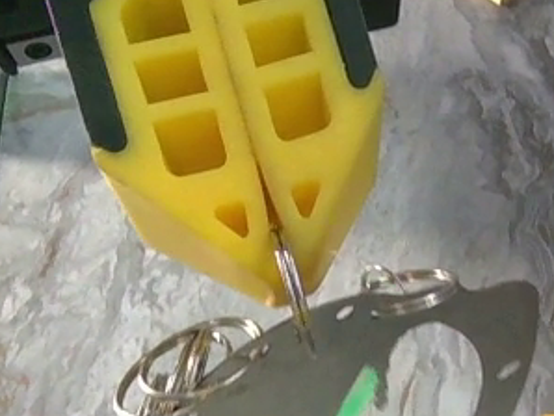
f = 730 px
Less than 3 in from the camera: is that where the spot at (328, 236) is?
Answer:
no
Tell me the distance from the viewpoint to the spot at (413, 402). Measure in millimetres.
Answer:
Somewhere near 308 mm.
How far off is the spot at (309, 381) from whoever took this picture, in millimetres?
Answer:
About 314 mm from the camera.
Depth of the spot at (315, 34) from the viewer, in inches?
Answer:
I'd say 5.0 in.
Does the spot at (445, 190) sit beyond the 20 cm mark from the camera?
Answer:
yes
